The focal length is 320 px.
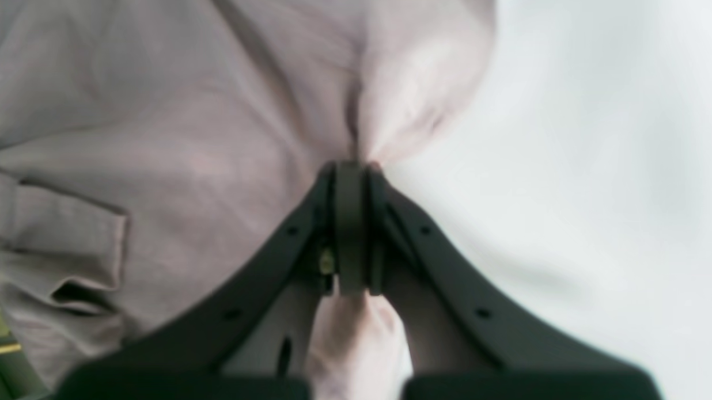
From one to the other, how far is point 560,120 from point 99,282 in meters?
0.253

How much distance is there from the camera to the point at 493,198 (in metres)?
0.131

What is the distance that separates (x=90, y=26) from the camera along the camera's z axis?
0.187 meters

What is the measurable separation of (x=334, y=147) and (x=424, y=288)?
84 mm

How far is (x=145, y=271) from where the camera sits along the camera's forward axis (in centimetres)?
18.5

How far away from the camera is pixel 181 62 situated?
164mm

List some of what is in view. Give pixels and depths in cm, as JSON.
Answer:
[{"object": "cloth", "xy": [192, 136], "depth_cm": 16.7}]

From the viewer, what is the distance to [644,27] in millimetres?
108

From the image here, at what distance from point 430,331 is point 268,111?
0.402ft

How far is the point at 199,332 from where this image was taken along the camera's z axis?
0.055m

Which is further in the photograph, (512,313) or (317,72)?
(317,72)

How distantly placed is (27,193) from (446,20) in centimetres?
25.2

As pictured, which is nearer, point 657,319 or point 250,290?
point 250,290

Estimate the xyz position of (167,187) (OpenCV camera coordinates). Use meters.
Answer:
(-0.102, -0.007, 0.172)

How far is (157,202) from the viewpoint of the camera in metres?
0.175

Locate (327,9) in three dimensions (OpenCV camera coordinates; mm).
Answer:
(-12, -82, 137)

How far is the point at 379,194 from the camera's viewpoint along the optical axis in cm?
9.7

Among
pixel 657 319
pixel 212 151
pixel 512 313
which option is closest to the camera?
pixel 512 313
